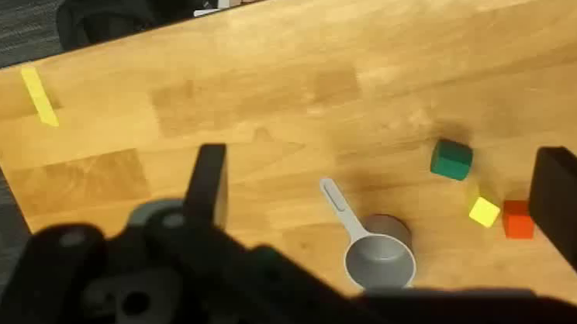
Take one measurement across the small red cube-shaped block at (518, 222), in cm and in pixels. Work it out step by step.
True span ≈ 4.3 cm
Edge pixels: (518, 201), (518, 239)
Span in pixels = 239 − 201 = 38 px
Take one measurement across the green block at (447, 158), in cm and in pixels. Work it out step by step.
True span ≈ 4.3 cm
Edge pixels: (433, 154), (471, 165)
Span in pixels = √((471 − 433)² + (165 − 154)²) = 40 px
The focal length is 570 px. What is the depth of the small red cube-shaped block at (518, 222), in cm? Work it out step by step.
Distance = focal length × true span ÷ span in pixels = 570 × 4.3 ÷ 38 = 64.5 cm
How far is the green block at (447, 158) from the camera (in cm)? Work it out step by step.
Distance = focal length × true span ÷ span in pixels = 570 × 4.3 ÷ 40 = 61.3 cm
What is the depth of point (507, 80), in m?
0.630
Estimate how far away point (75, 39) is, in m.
1.427
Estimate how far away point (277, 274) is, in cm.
9.2
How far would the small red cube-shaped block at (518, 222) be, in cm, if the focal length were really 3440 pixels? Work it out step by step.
Distance = focal length × true span ÷ span in pixels = 3440 × 4.3 ÷ 38 = 389.3 cm
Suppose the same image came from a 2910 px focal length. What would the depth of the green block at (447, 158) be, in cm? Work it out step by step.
Distance = focal length × true span ÷ span in pixels = 2910 × 4.3 ÷ 40 = 312.8 cm
